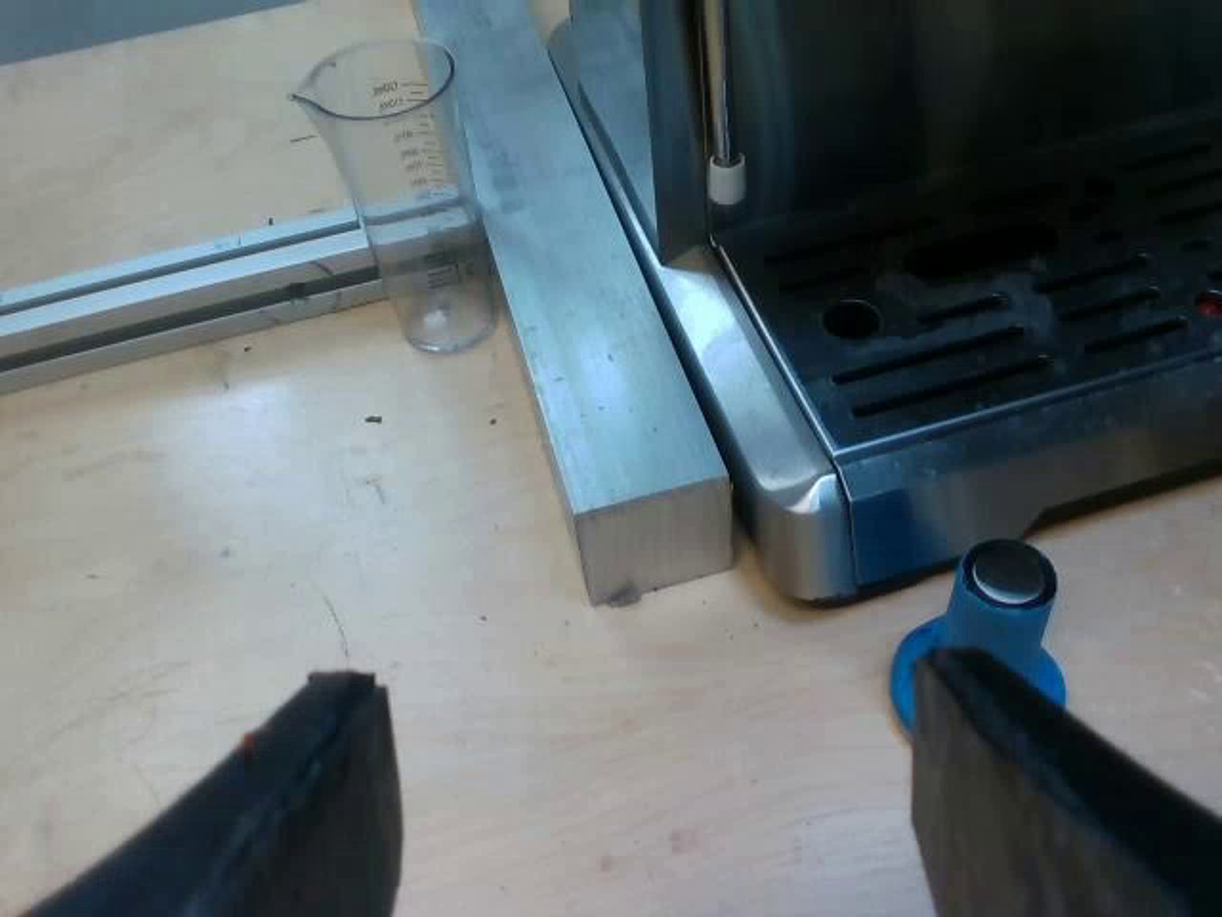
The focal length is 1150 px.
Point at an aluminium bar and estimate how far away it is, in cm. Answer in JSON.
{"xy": [592, 344], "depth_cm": 40.3}
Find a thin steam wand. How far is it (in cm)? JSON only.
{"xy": [724, 132], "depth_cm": 38.6}
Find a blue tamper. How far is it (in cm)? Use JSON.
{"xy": [993, 612], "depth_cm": 30.3}
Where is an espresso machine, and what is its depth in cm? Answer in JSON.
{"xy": [804, 480], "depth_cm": 35.4}
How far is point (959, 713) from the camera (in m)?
0.104
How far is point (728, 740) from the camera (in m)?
0.359
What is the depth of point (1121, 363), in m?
0.367
